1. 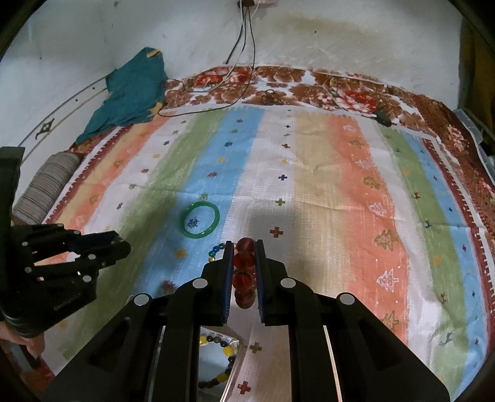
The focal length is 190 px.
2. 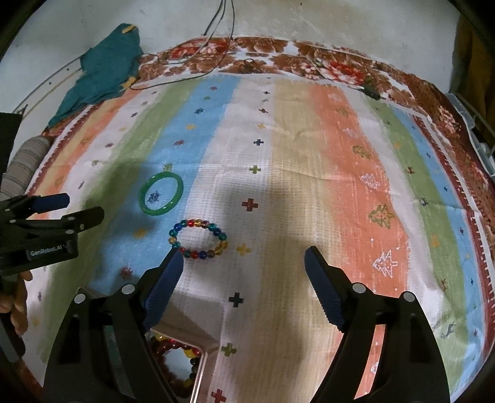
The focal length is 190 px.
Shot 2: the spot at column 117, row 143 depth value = 0.332 meters
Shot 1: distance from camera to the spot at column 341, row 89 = 0.601 meters
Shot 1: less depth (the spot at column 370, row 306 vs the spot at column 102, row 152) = the spot at column 370, row 306
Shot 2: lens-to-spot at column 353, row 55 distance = 0.536 meters
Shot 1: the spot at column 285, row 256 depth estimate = 0.261 meters
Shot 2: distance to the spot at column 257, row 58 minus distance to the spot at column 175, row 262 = 0.457 meters
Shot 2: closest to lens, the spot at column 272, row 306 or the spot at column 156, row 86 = the spot at column 272, row 306
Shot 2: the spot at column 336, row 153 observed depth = 0.290 meters
